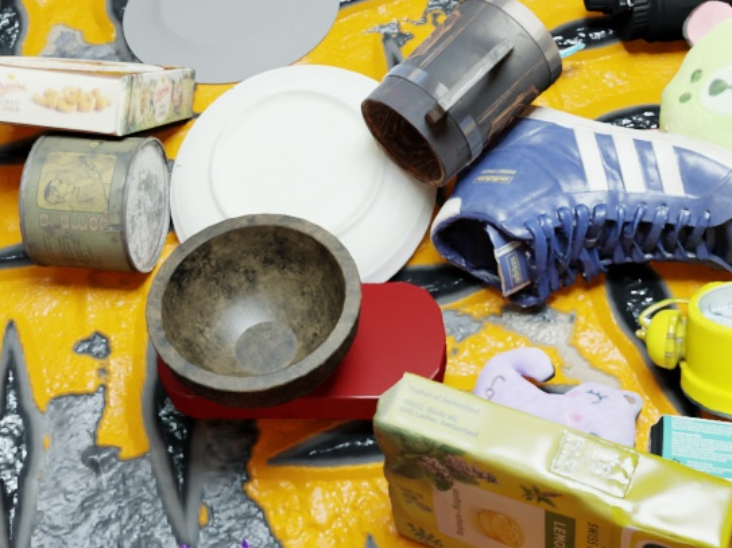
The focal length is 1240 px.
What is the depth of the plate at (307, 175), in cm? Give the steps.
Opposite edges: (171, 191), (436, 191)
Actual span ≈ 17.7 cm
Span in pixels = 436 − 171 = 265 px
Distance = focal length × actual span / span in pixels = 1240 × 17.7 / 265 = 82.8 cm
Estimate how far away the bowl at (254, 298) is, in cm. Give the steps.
Opposite edges: (146, 310), (359, 310)
Actual span ≈ 12.2 cm
Span in pixels = 359 − 146 = 213 px
Distance = focal length × actual span / span in pixels = 1240 × 12.2 / 213 = 71.0 cm
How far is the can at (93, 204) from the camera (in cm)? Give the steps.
Opposite edges: (19, 203), (169, 203)
Actual span ≈ 10.0 cm
Span in pixels = 169 − 19 = 150 px
Distance = focal length × actual span / span in pixels = 1240 × 10.0 / 150 = 82.7 cm
